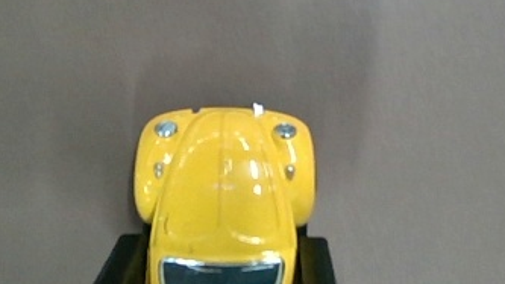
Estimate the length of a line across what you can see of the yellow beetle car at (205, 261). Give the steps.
Physical size ≈ 3.3 cm
Edges: (147, 261), (294, 261)
Size in the image = 294 - 147 = 147 px
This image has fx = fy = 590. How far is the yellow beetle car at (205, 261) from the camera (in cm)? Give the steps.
Distance from the camera = focal length × physical size / size in the image = 590 × 3.3 / 147 = 13.2 cm
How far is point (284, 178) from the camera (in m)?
0.141
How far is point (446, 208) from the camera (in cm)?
17.2
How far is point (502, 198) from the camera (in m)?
0.172
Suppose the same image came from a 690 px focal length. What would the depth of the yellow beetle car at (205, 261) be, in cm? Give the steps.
Distance from the camera = focal length × physical size / size in the image = 690 × 3.3 / 147 = 15.5 cm
